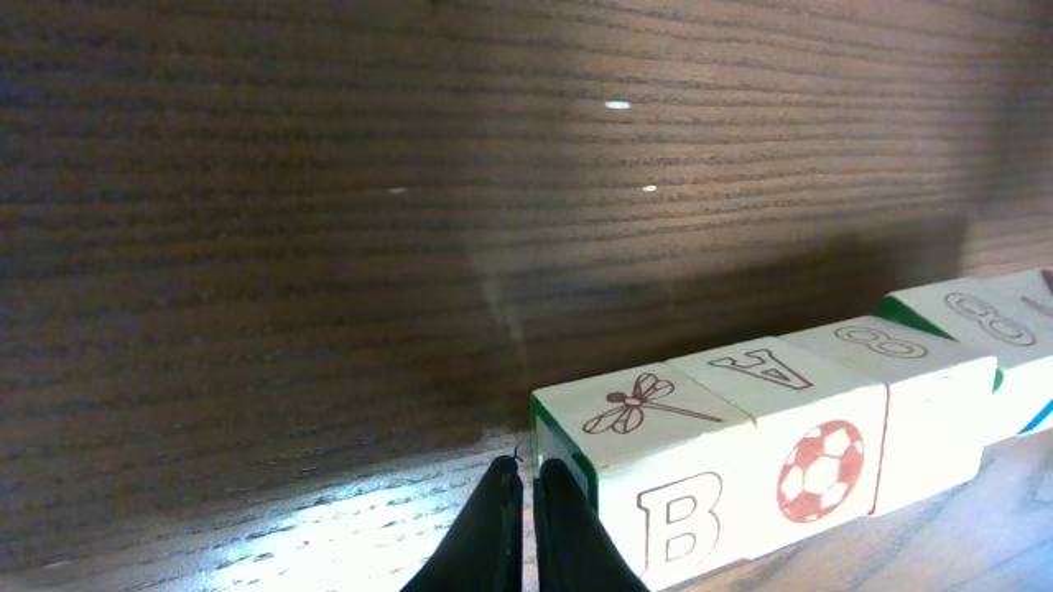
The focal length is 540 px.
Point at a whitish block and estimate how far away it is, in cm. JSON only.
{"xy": [813, 403], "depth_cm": 9.5}
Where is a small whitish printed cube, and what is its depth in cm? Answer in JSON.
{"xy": [933, 372], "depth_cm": 10.5}
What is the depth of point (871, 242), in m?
0.145
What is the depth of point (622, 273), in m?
0.110
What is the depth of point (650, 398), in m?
0.099
